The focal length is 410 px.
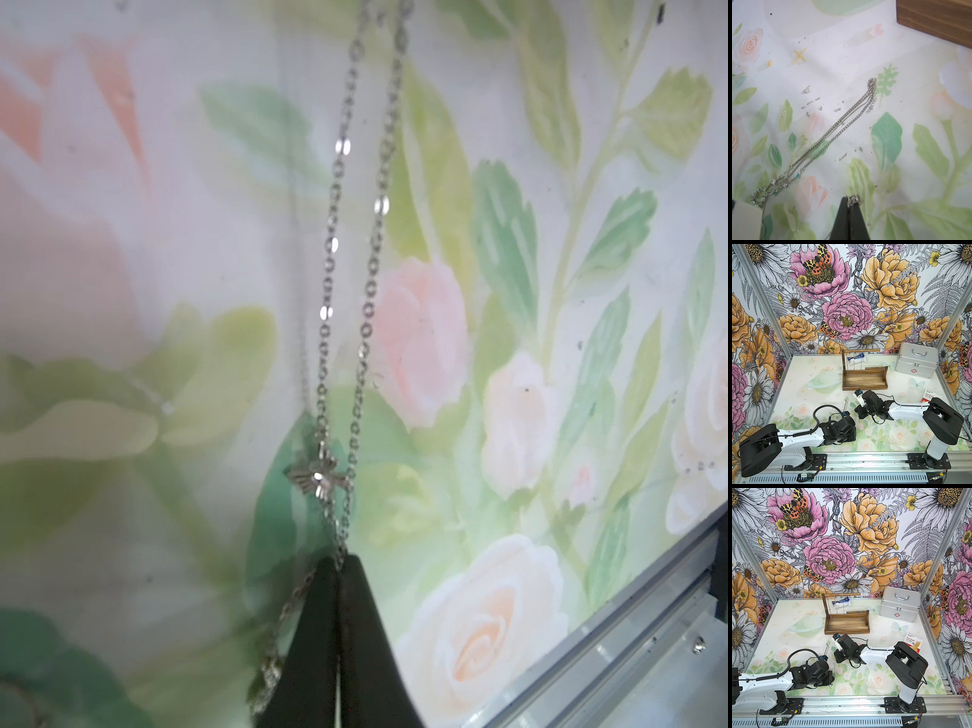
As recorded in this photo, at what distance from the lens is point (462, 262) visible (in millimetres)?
103

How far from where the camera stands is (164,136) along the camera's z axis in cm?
6.3

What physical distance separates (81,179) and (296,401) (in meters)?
0.051

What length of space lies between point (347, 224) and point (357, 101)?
0.023 m

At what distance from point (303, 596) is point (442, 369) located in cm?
6.1

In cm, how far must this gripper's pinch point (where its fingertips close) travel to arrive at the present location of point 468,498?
4.5

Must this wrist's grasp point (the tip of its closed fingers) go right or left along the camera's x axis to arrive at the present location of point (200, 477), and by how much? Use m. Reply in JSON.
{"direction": "left", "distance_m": 0.026}

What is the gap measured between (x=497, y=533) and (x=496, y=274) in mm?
76

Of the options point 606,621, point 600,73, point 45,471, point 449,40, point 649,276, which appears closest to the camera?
point 45,471

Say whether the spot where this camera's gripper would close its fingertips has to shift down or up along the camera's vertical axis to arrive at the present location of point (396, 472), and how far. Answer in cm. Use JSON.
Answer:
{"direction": "up", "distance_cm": 2.2}

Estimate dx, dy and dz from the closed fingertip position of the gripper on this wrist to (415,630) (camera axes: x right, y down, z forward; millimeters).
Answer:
(19, 23, 23)

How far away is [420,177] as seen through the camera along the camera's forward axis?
0.301 feet

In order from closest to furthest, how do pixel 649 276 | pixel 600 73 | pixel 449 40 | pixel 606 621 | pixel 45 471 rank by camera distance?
pixel 45 471, pixel 449 40, pixel 600 73, pixel 649 276, pixel 606 621

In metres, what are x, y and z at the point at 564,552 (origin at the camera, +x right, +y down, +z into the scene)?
(0.074, 0.066, 0.159)

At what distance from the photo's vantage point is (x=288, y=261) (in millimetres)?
78

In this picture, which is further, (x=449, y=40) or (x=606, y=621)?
(x=606, y=621)

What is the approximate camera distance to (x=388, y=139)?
85 millimetres

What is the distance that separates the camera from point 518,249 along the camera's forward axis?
114 mm

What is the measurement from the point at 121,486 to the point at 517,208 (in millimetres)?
110

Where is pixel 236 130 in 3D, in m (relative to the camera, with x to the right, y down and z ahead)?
(-0.022, -0.038, 0.069)

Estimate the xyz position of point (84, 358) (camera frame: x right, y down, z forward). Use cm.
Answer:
(-4.5, -0.1, 6.2)

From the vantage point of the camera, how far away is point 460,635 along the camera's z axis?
13.2 centimetres

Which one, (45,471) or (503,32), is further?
(503,32)

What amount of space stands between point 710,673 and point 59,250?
42.7 centimetres

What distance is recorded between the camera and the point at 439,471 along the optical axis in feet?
0.371

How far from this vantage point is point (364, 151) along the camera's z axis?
8.3 cm

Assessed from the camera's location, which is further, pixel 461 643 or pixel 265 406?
pixel 461 643
